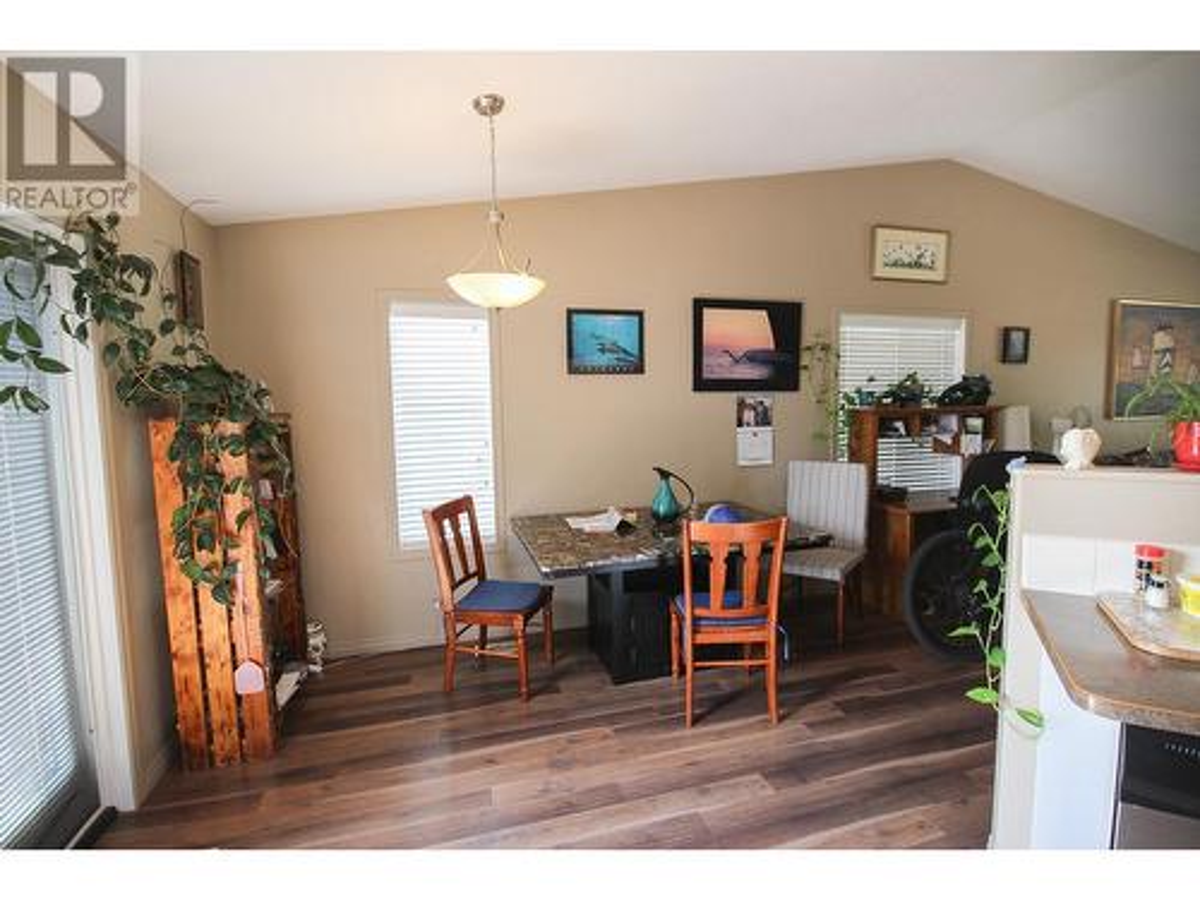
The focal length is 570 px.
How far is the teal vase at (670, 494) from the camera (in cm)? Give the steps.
Endpoints: (672, 470), (672, 530)
Physical span ≈ 31.7 cm
Span in the image = 530 − 470 = 60 px
Depth = focal length × physical span ÷ span in the image = 570 × 31.7 ÷ 60 = 301.1 cm
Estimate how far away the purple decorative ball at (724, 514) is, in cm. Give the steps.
Endpoints: (701, 518), (743, 518)
Physical span ≈ 19.2 cm
Span in the image = 743 − 701 = 42 px
Depth = focal length × physical span ÷ span in the image = 570 × 19.2 ÷ 42 = 260.6 cm
